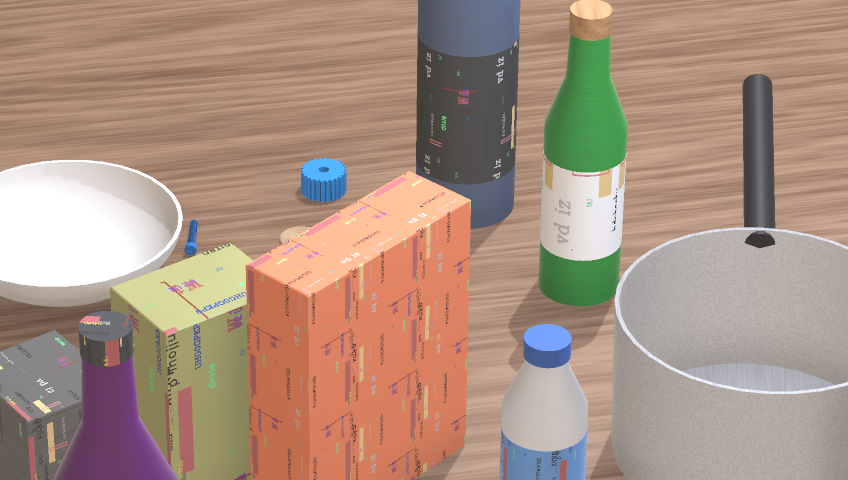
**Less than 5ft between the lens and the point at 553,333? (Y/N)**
N

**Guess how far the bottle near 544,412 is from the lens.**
about 6.3ft

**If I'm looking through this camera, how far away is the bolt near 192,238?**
about 7.6ft

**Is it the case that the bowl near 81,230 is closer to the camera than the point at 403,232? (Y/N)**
N

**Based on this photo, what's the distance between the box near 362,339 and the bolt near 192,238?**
about 1.2ft

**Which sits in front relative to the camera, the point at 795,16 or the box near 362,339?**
the box near 362,339

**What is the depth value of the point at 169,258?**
about 7.6ft

